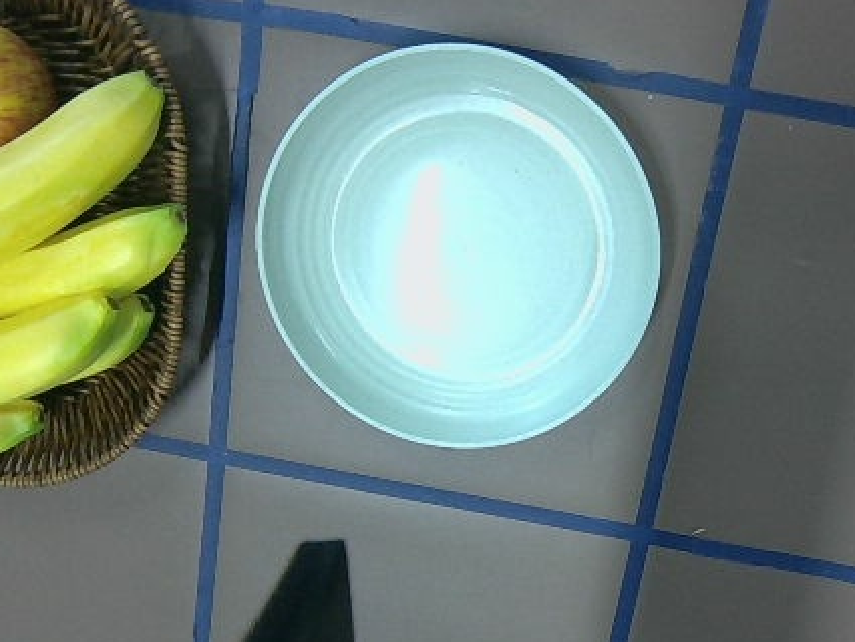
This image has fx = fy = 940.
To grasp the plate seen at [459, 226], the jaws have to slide left.
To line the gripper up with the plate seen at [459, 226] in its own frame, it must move 24mm up.
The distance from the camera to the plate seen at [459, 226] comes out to 469mm.
